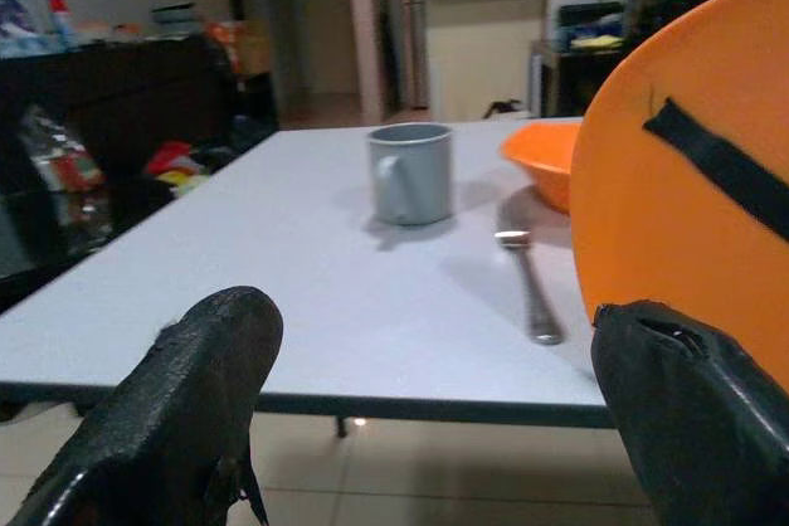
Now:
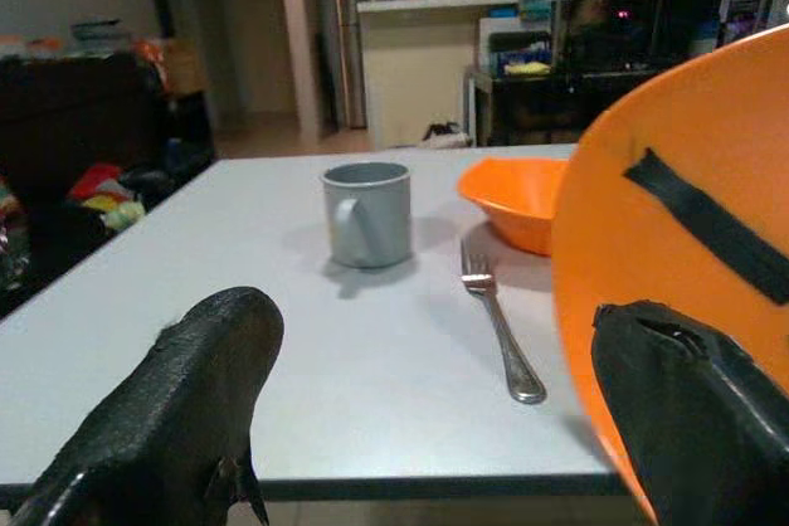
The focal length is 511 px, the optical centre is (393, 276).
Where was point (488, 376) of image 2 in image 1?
[512, 321]
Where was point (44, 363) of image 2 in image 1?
[114, 297]
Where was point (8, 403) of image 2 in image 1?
[84, 327]
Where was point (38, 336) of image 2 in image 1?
[110, 276]
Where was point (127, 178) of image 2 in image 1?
[197, 152]
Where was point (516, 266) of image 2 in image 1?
[556, 226]
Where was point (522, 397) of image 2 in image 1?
[542, 338]
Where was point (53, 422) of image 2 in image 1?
[119, 343]
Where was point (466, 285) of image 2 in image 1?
[501, 240]
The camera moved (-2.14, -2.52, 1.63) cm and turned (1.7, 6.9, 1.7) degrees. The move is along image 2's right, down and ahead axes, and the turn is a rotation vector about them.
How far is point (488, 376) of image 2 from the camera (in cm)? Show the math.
Same point in image 1: (512, 321)
Lens distortion: small
Corrected for the turn = (512, 321) rotated by (-1.7, -6.9, -1.7) degrees = (450, 333)
Disparity in y = 333 - 376 = -43 px
Pixels from centre = 333 - 276 = 57 px
Depth = (focal length · move down - pixels from centre · move ahead) / disparity = (511 · (-2.52) - 57 · 1.63) / (-43) = (-1287.72 - 92.91) / (-43) = -1380.63 / (-43) = 32.1 cm
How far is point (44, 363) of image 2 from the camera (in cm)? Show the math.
Same point in image 1: (114, 297)
Lens distortion: small
Corrected for the turn = (114, 297) rotated by (-1.7, -6.9, -1.7) degrees = (28, 324)
Disparity in y = 324 - 363 = -39 px
Pixels from centre = 324 - 276 = 48 px
Depth = (focal length · move down - pixels from centre · move ahead) / disparity = (511 · (-2.52) - 48 · 1.63) / (-39) = (-1287.72 - 78.24) / (-39) = -1365.96 / (-39) = 35.0 cm
